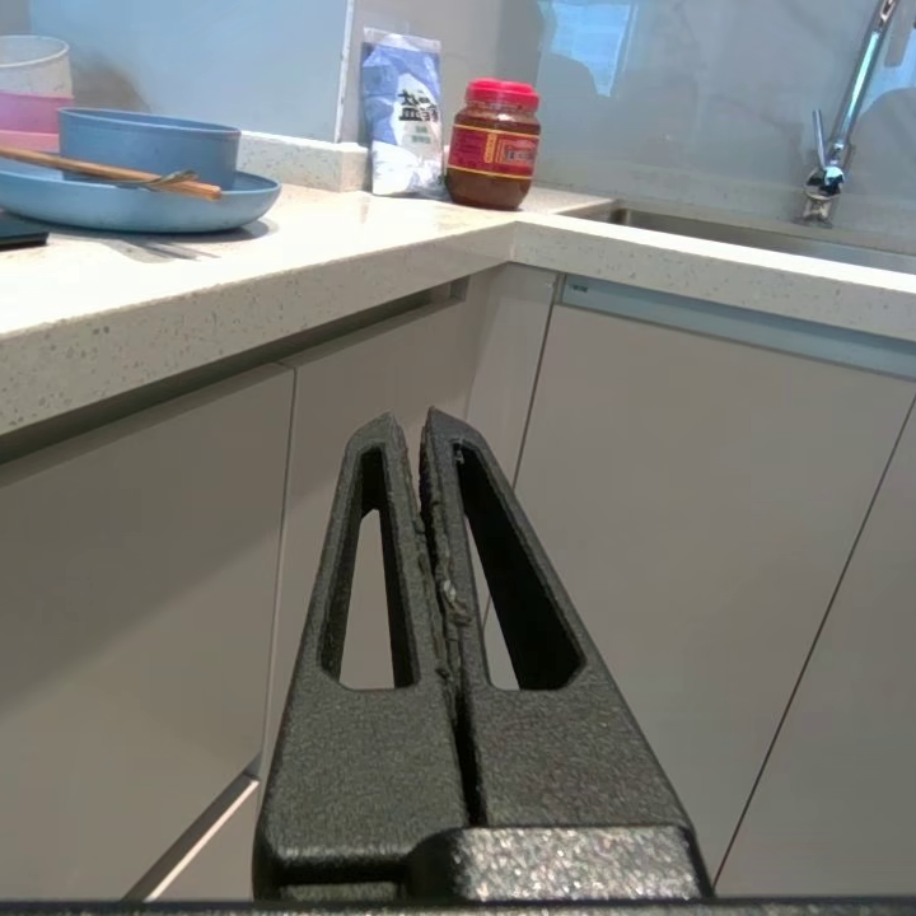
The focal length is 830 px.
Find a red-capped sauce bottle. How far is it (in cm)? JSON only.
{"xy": [487, 167], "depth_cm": 83.4}
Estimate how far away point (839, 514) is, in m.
0.752
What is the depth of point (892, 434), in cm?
70.8
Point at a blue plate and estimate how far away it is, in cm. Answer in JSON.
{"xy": [29, 188], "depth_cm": 46.8}
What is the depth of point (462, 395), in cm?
82.4
